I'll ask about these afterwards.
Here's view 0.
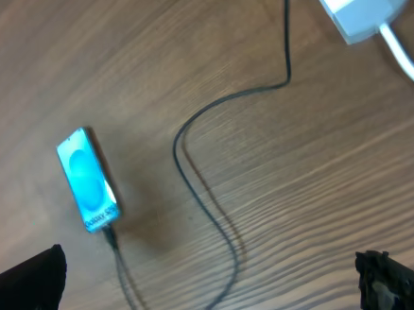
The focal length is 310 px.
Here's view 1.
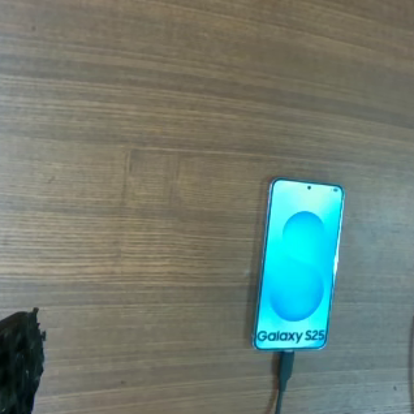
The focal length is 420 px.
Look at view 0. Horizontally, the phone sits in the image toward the left.
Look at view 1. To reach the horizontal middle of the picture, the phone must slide left.
